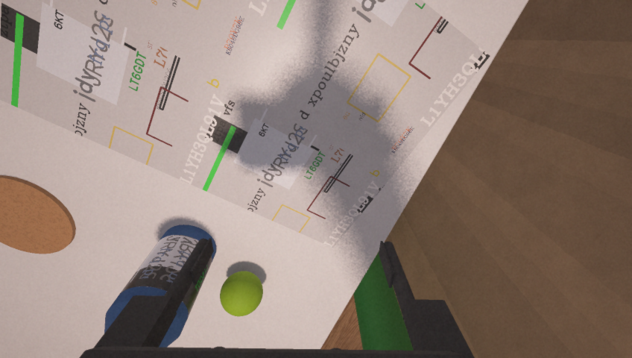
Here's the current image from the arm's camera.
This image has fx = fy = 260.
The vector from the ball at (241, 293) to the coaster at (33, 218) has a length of 0.204 m.
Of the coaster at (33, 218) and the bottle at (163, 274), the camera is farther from the coaster.
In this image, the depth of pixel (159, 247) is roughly 0.229 m.
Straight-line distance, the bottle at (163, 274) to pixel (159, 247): 0.035 m.
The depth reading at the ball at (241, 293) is 0.253 m.
